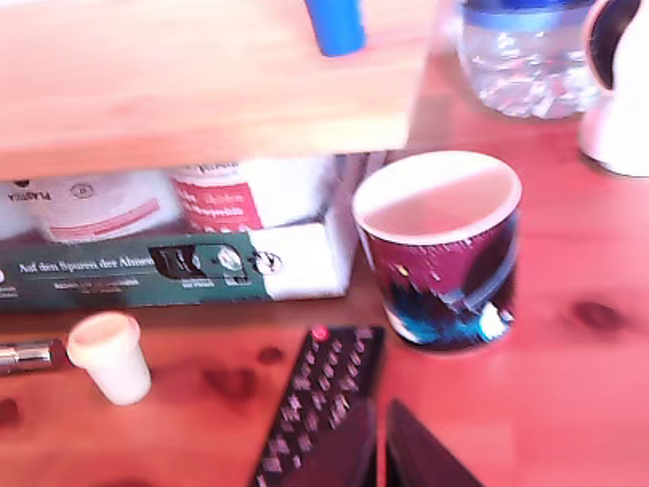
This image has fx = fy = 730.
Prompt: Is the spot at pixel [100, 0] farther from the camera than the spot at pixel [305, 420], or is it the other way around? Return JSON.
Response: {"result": "spot at pixel [100, 0]"}

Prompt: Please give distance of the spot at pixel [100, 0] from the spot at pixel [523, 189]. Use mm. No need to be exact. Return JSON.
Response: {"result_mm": 371}

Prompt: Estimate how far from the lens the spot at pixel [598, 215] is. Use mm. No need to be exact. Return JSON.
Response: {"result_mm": 469}

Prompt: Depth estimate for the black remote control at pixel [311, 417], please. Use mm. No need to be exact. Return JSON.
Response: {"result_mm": 341}

